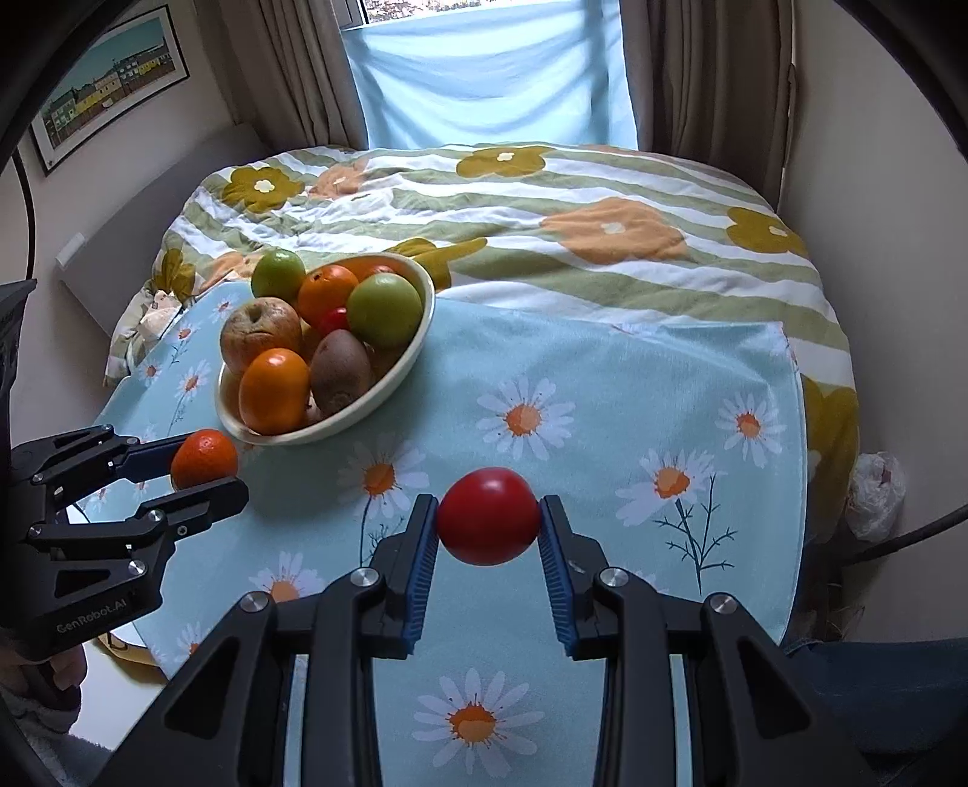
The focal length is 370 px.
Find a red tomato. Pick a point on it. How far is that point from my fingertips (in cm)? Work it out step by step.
Where the fingertips would meet: at (488, 516), depth ≈ 12.9 cm
Red tomato: at (487, 515), depth ≈ 10.5 cm
Forward = object depth - fingertip depth = 10.5 - 12.9 = -2.4 cm
Right of the fingertips ≈ 0.0 cm
Down from the fingertips ≈ -0.7 cm
Distance = sqrt(forward^2 + right^2 + down^2) = sqrt((-2.4)^2 + 0.0^2 + (-0.7)^2) = 2.5 cm
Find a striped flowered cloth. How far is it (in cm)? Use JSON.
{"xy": [545, 200], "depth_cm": 73.1}
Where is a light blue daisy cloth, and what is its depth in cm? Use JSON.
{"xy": [605, 424], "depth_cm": 22.1}
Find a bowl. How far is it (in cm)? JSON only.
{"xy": [418, 345], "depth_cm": 23.2}
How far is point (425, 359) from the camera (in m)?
0.272
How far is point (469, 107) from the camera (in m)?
1.099
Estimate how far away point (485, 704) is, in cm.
14.5
